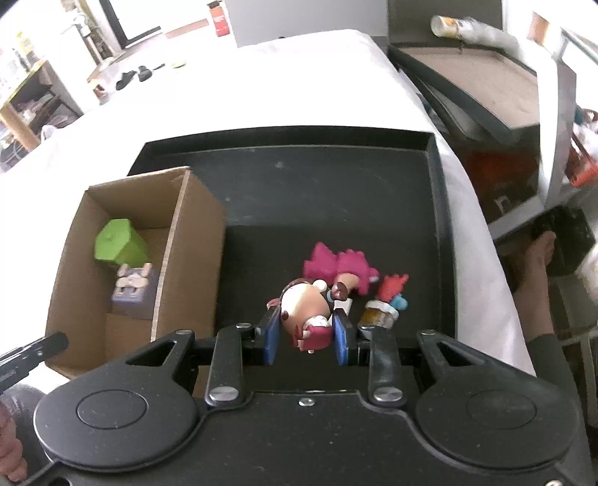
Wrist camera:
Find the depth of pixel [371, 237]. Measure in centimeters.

29 cm

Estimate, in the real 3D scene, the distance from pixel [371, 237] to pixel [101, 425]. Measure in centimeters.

28 cm

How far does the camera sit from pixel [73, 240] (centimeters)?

23 cm

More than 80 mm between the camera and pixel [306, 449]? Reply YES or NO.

NO

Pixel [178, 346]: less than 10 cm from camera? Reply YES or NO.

YES

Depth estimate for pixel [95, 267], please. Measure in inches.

10 in

